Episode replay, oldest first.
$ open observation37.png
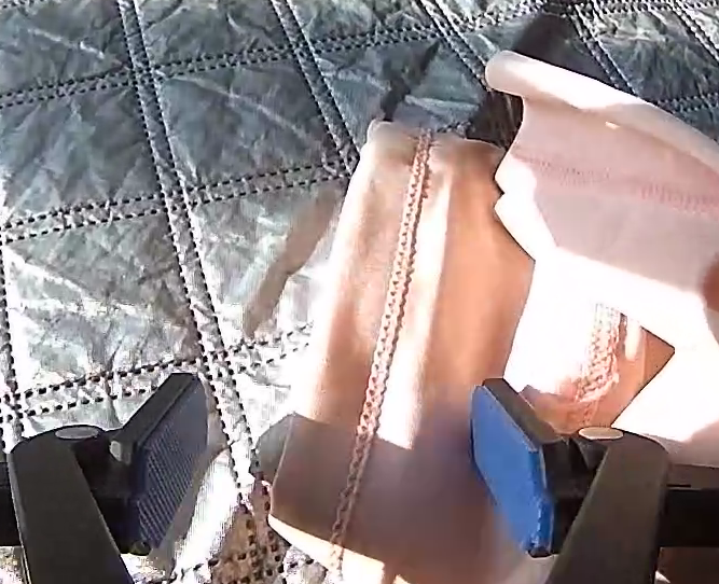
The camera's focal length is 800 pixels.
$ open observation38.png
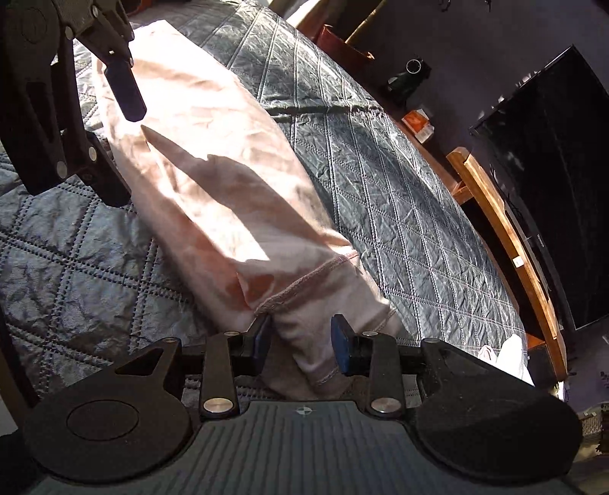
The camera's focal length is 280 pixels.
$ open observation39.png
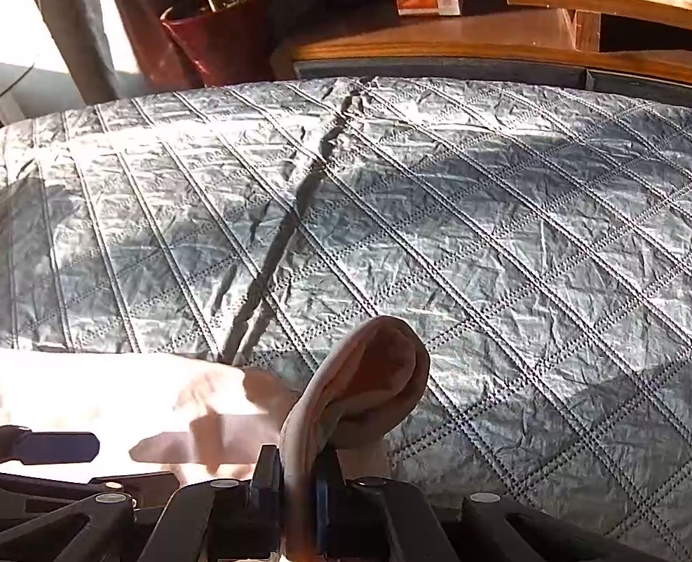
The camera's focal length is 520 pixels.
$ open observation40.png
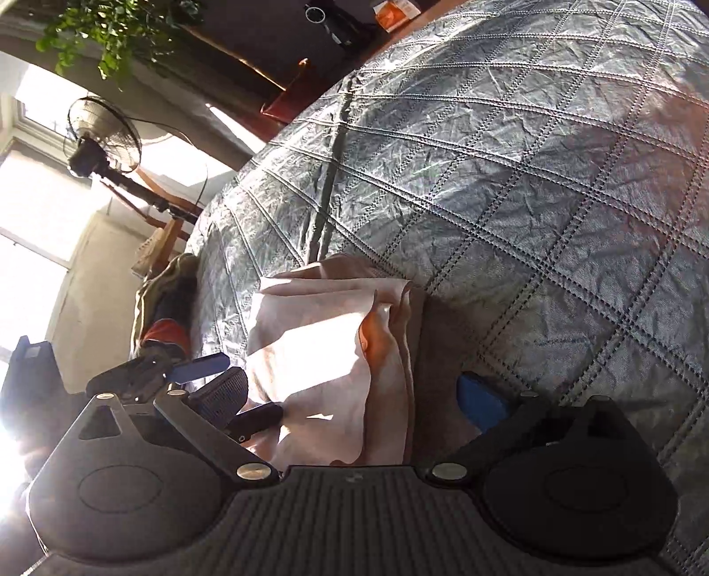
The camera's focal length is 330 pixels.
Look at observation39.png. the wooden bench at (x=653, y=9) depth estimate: 69 cm
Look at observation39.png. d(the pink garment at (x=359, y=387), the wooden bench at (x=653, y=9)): 90 cm
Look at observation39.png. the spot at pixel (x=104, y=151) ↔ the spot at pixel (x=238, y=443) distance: 43 cm
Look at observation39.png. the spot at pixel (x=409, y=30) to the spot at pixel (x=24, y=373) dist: 90 cm
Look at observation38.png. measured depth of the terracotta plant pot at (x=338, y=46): 86 cm
